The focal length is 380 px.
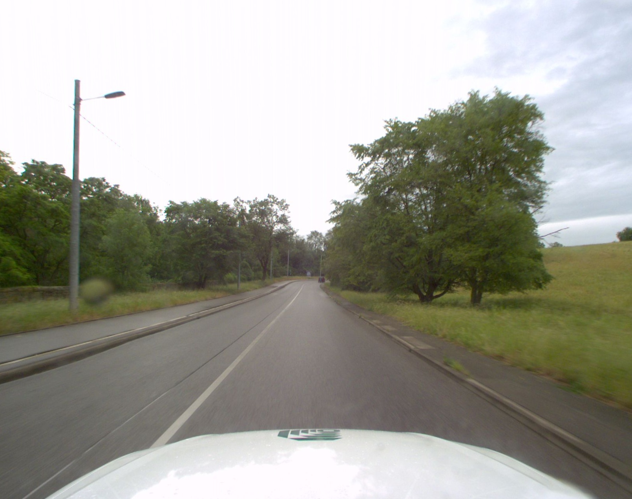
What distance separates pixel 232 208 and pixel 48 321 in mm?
33423

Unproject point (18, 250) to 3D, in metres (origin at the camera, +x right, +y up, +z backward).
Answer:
(-21.01, -0.11, -26.26)

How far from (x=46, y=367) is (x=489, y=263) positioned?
1840 centimetres

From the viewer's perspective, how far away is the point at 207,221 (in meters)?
39.5

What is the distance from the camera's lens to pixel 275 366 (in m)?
7.13

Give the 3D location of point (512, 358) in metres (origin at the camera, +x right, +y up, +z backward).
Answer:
(3.64, -2.01, -7.04)

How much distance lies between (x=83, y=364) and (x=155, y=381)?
7.58 feet

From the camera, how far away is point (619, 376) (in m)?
4.84

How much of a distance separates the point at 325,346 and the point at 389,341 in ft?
6.12

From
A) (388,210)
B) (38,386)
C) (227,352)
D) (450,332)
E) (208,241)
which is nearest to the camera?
(38,386)

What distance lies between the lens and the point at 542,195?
2167 centimetres

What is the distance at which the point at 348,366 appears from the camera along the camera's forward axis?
277 inches

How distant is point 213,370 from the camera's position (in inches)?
263

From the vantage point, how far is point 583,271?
200 ft

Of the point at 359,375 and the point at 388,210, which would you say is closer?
the point at 359,375

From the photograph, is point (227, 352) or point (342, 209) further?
point (342, 209)

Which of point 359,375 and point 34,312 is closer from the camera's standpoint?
point 359,375

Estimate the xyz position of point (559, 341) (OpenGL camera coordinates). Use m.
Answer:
(3.84, -1.45, -6.06)

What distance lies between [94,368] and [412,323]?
10.0 m

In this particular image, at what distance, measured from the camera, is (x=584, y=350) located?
18.2ft

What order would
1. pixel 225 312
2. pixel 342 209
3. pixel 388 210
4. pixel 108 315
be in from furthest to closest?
pixel 342 209 → pixel 388 210 → pixel 225 312 → pixel 108 315

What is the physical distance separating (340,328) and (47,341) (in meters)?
8.73

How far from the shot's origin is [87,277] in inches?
1339
